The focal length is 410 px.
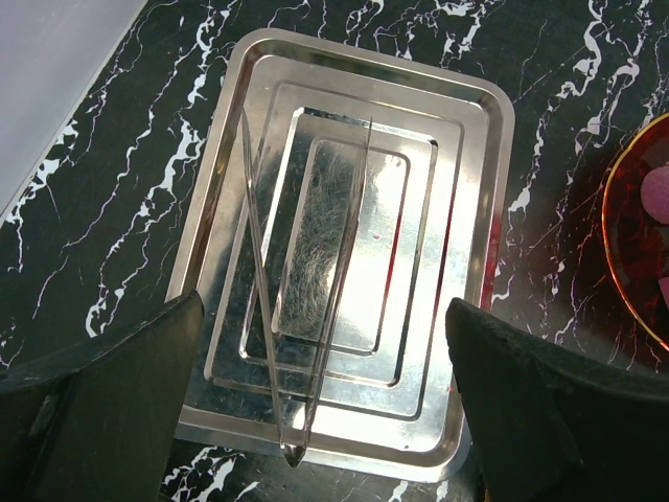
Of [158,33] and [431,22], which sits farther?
[431,22]

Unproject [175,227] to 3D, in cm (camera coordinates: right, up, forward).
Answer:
(-12.5, 2.2, 33.7)

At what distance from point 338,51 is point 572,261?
0.282 meters

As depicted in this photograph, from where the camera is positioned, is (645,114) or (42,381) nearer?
(42,381)

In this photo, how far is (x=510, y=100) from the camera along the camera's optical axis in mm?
382

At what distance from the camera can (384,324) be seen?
0.339 meters

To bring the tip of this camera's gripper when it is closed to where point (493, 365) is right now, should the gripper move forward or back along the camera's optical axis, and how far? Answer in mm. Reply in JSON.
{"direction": "back", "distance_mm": 45}

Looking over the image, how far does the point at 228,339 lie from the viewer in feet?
1.073

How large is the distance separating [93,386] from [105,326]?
273mm

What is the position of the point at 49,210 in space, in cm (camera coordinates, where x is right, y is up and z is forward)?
(-22.6, 3.5, 33.0)

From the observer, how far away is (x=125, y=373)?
0.094 m

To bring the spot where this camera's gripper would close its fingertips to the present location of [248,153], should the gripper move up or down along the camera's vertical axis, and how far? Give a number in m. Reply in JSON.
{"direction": "up", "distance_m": 0.105}

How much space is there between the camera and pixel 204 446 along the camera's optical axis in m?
0.314

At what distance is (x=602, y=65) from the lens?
39.7 cm

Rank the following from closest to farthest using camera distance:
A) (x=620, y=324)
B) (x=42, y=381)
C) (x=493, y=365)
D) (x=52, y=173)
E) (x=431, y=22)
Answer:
(x=42, y=381) < (x=493, y=365) < (x=52, y=173) < (x=620, y=324) < (x=431, y=22)

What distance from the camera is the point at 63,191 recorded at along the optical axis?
33.3 cm

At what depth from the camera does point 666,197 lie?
0.356 metres

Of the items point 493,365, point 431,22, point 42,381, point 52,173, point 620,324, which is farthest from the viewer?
point 431,22

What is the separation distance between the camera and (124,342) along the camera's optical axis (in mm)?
96

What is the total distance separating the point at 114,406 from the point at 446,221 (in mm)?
315

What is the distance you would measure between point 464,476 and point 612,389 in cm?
31.3

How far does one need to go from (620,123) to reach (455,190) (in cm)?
18.4

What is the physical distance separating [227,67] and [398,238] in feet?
0.703

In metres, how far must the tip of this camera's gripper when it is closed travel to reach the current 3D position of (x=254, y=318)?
0.193

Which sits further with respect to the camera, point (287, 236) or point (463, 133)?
point (463, 133)

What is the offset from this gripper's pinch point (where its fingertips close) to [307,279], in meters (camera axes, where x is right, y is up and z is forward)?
(-0.014, -0.002, 0.190)

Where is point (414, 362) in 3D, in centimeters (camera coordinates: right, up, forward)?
(7.2, -8.9, 33.7)
